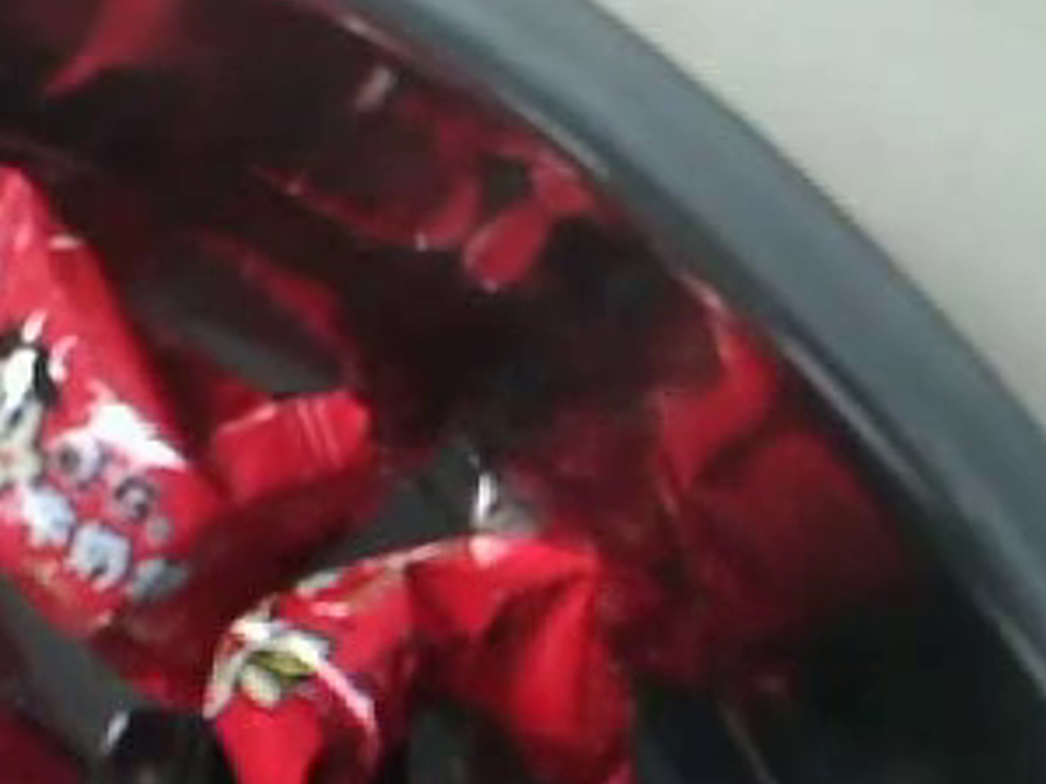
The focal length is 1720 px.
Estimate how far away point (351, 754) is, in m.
0.108
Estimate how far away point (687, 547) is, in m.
0.114
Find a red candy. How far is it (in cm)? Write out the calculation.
Location: (488, 624)
Edges: (218, 732), (614, 659)
Size in the image = √((614 − 218)² + (732 − 659)²) = 403 px
Real size ≈ 2.6 cm
Depth = focal length × real size / size in the image = 1720 × 2.6 / 403 = 11.1 cm
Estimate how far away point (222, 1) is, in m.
0.107
